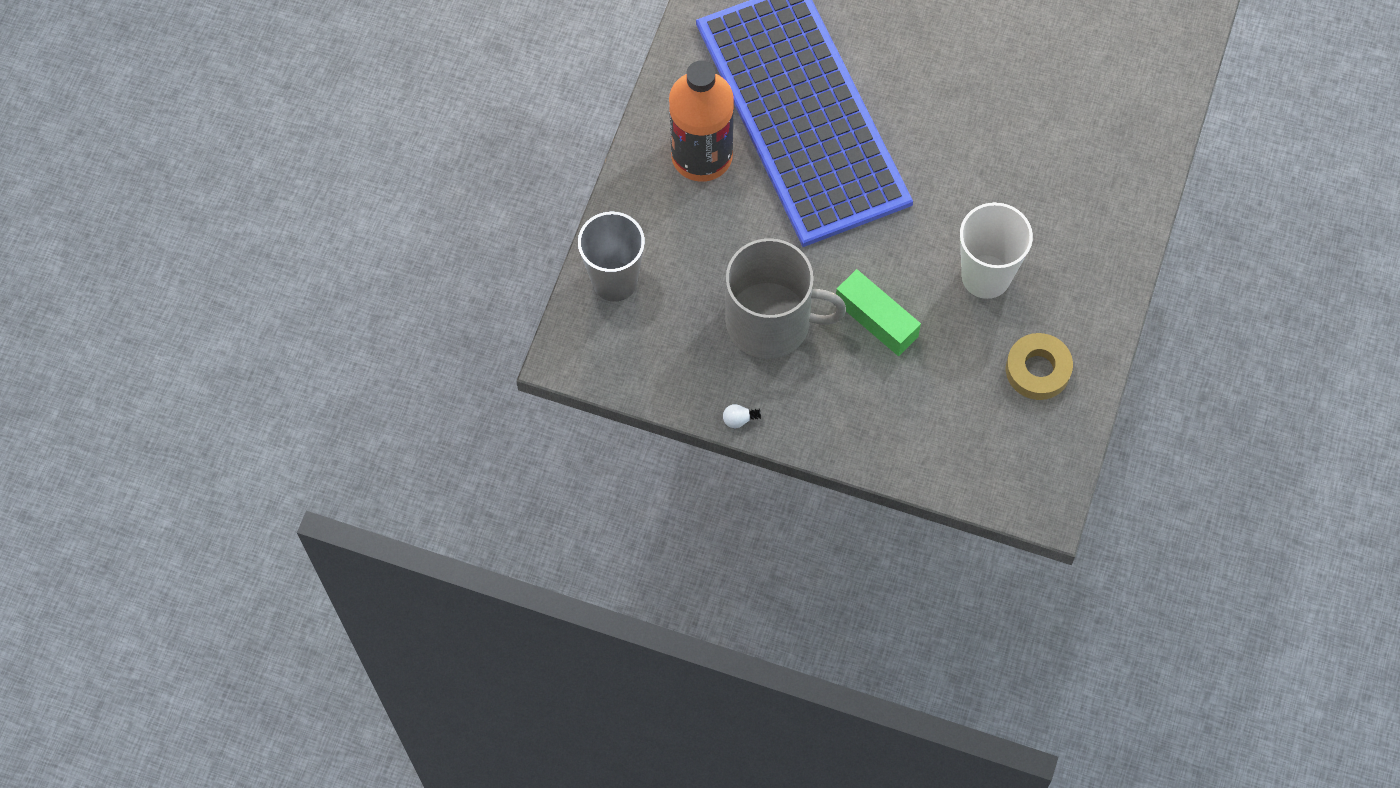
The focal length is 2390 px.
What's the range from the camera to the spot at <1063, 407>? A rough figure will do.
Approximately 2.5 m
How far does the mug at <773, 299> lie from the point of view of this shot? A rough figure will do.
Approximately 2.6 m
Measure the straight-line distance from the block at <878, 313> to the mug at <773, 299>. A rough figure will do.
Approximately 0.1 m
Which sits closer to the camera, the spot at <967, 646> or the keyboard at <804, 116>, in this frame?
The keyboard at <804, 116>
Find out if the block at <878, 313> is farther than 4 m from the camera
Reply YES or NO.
NO
